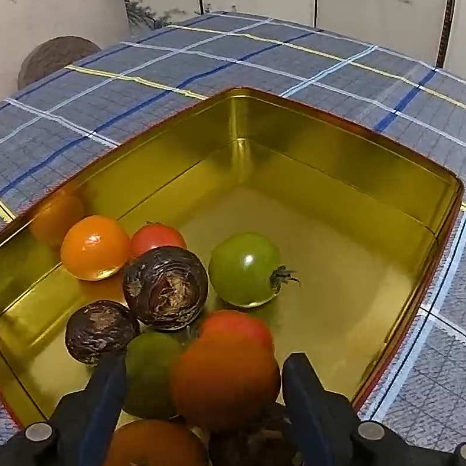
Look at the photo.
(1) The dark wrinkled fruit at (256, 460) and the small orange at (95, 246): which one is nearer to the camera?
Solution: The dark wrinkled fruit is the nearer one.
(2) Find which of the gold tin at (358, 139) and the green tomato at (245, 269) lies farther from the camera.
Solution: The gold tin is further.
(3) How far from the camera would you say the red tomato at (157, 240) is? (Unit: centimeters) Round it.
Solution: Roughly 18 cm.
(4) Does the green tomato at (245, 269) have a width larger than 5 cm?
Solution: No
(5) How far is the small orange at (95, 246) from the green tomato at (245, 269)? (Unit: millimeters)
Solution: Close to 78 mm.
